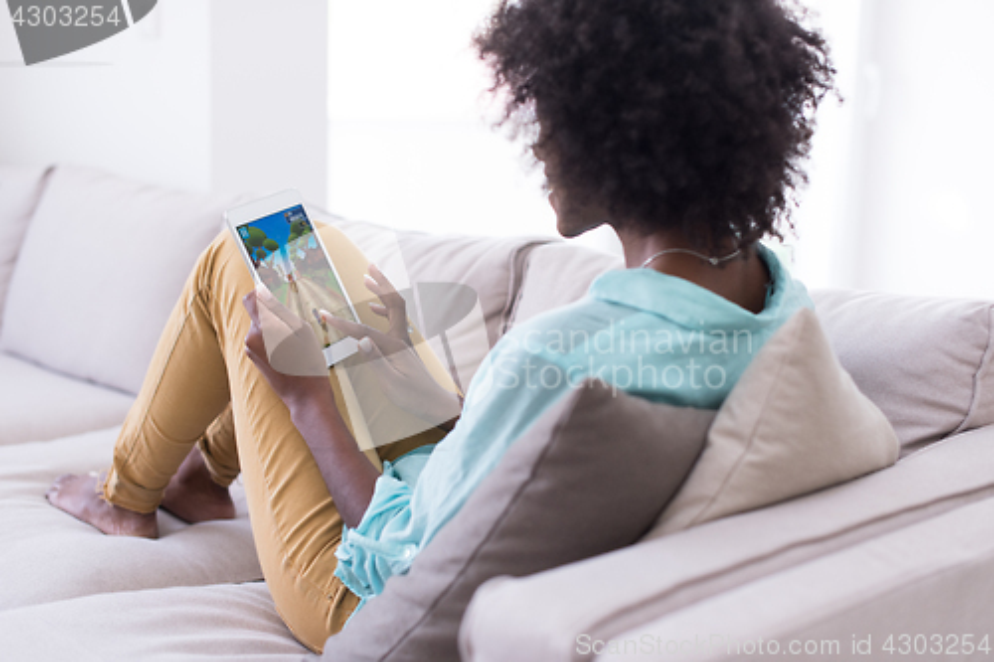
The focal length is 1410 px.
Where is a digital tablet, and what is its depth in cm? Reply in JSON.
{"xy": [295, 265], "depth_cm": 159.8}
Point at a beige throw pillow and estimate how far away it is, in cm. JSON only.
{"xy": [784, 432], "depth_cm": 124.1}
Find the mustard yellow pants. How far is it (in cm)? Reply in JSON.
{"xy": [245, 434], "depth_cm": 153.7}
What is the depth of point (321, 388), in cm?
149.8
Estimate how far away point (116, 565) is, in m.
1.610
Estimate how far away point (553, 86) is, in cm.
129.2
